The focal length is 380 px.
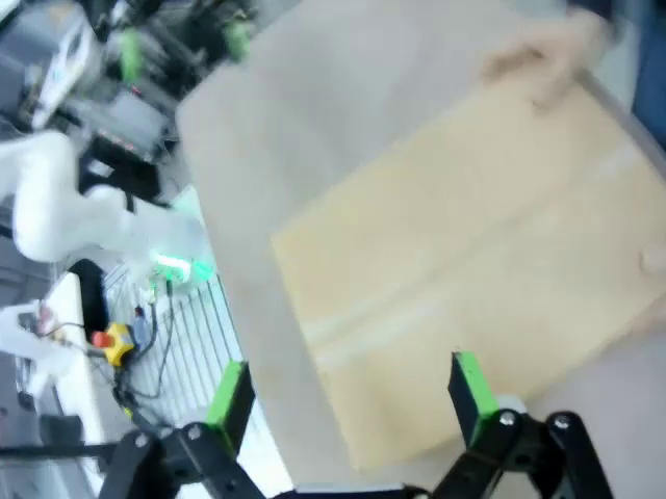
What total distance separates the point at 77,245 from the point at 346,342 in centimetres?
49.4

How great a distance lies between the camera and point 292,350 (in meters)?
0.46

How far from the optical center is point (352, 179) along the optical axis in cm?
35.7

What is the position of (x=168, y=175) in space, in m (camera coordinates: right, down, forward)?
(-1.034, -0.500, 2.105)

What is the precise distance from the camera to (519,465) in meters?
0.09

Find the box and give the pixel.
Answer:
(468, 270)

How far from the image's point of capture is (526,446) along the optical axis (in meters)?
0.09

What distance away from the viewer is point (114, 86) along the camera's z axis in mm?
1732

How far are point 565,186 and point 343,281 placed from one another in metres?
0.21

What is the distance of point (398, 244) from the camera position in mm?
319

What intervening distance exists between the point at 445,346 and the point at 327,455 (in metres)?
0.23

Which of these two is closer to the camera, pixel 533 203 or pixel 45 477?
pixel 533 203

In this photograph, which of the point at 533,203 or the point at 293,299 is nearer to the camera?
the point at 533,203

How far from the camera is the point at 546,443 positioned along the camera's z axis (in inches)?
3.30

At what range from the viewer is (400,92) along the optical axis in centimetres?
47.8

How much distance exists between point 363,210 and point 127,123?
2166 mm

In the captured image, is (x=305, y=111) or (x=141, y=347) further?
(x=141, y=347)

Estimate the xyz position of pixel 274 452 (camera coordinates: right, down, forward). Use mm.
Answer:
(-109, 333, 579)
